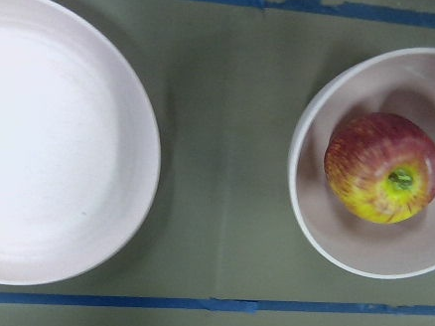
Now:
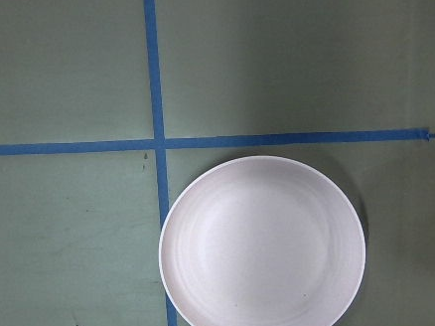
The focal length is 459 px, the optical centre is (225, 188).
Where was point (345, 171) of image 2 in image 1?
[145, 40]
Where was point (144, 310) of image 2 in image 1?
out of view
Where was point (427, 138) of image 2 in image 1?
[262, 8]
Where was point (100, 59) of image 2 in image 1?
out of view
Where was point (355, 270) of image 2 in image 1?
[146, 183]
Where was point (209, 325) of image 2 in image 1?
out of view
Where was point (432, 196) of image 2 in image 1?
[264, 93]
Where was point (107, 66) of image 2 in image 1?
out of view
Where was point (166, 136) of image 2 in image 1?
out of view
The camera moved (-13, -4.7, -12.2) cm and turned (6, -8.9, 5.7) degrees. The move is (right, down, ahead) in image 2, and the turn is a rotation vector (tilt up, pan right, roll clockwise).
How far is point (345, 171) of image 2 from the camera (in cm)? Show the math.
In image 1: (145, 40)
Lens distortion: small
With the camera's turn undone = (145, 40) rotated by (-6, 8.9, -5.7) degrees = (207, 98)
Disparity in x = 207 − 345 = -138 px
Pixels from centre = 207 − 225 = -18 px
Depth = (focal length × move right − pixels from centre × move ahead) / disparity = (459 × (-13) − (-18) × (-12.2)) / (-138) = (-5967 − 219.6) / (-138) = -6186.6 / (-138) = 44.8 cm
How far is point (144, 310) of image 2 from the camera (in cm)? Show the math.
In image 1: out of view, so can't triangulate
Depth ≈ 48.9 cm
